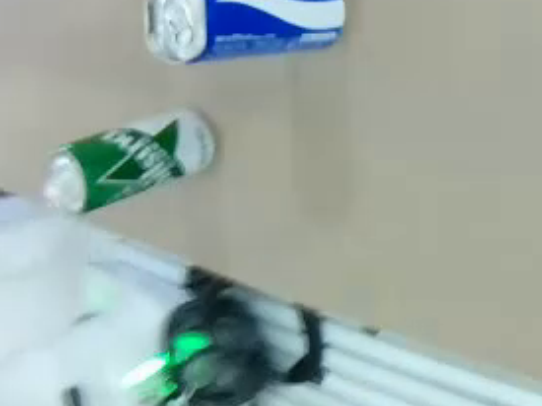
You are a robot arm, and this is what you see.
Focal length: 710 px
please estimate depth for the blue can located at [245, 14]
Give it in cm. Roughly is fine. Approximately 39 centimeters.
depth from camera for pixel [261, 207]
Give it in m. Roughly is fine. The depth is 0.56 meters.
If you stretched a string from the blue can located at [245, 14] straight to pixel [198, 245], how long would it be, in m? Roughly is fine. Around 0.27 meters, point to point.
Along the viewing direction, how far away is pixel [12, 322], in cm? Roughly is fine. About 193 centimeters.
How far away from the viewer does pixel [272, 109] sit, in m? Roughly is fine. It's roughly 0.53 meters from the lens.
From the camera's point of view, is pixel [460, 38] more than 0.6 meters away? No
